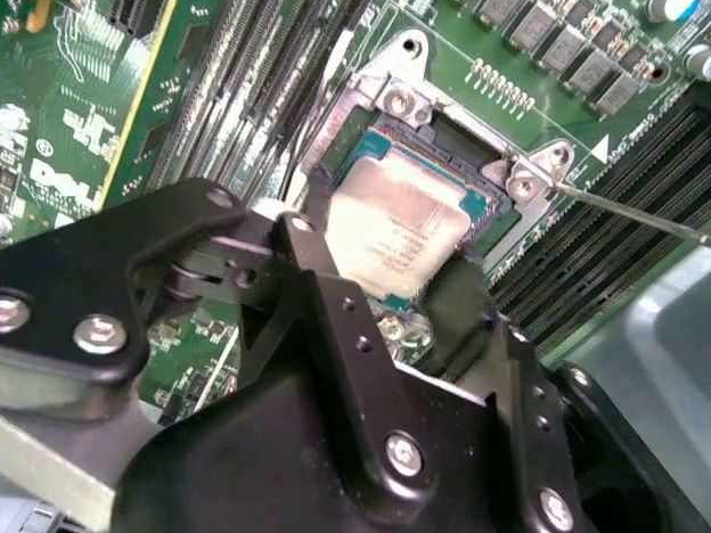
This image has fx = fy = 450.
Operator: From the camera's point of view, which is nearer: the surface at (419,22) or the surface at (607,243)?
Robot: the surface at (419,22)
Operator: Need to know the nearer one: the surface at (147,262) or the surface at (353,115).
Robot: the surface at (147,262)
Operator: Next, the distance between the surface at (353,115) and the surface at (644,115).
Robot: approximately 8.5 centimetres
Operator: Is the surface at (136,180) less than 30 centimetres away from where the picture was taken? Return a boolean.
Robot: true
Operator: Please report the distance between the lens and the surface at (152,178).
Robot: approximately 14.3 centimetres
Operator: If I drew a straight line from the surface at (419,22) to the surface at (607,243), how long would it be?
Robot: approximately 9.5 centimetres
Operator: is the camera less than 20 centimetres away from the surface at (644,115)
Return a boolean.
Robot: true
